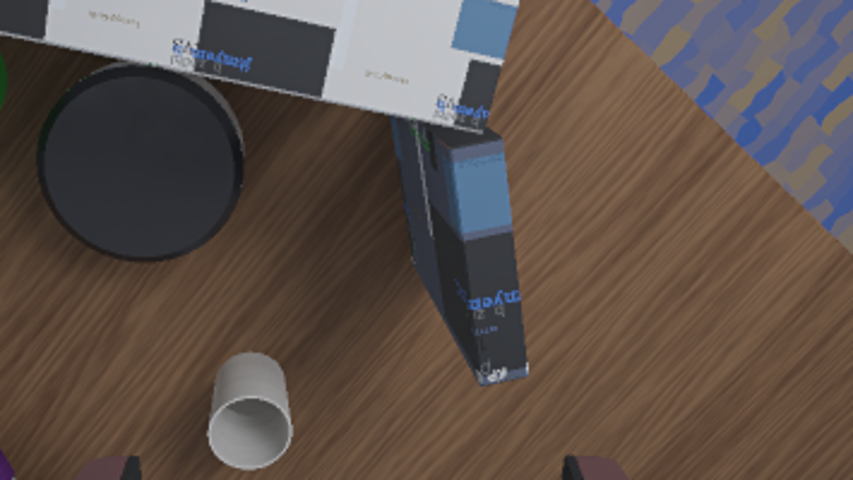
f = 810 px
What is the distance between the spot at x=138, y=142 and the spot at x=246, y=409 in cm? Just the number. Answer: 15.4
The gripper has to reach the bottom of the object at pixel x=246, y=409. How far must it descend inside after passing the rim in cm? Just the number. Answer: 4.4
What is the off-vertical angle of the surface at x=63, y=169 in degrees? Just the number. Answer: 90
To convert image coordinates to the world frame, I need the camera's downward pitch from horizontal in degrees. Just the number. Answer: 68
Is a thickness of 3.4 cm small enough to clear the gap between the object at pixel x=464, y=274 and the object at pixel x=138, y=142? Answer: yep
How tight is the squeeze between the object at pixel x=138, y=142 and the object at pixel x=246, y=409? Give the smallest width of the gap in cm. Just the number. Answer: 6.7
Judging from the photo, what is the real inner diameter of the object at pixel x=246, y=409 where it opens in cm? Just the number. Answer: 3.5
